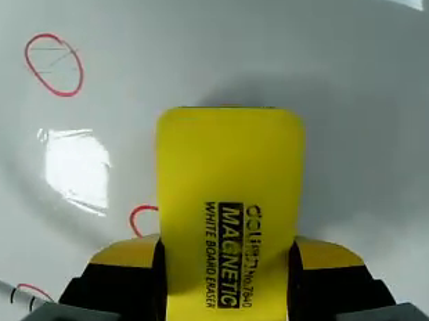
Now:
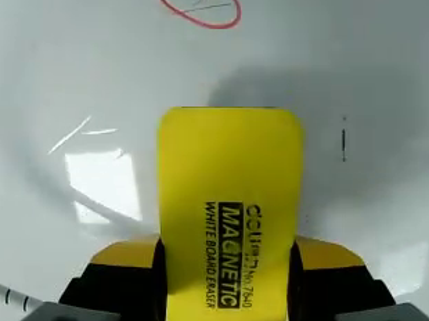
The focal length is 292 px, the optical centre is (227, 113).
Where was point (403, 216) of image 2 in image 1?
hidden
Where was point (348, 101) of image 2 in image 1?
hidden
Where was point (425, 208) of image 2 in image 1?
hidden
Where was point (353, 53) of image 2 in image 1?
hidden
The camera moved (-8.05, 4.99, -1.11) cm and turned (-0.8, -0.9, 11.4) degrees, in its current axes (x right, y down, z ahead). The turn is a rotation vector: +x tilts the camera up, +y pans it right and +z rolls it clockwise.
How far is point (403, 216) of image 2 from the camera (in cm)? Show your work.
In image 1: hidden, so can't triangulate
Estimated depth ≈ 14.9 cm
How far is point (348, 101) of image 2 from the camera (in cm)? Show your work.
In image 1: hidden, so can't triangulate
Estimated depth ≈ 14.7 cm
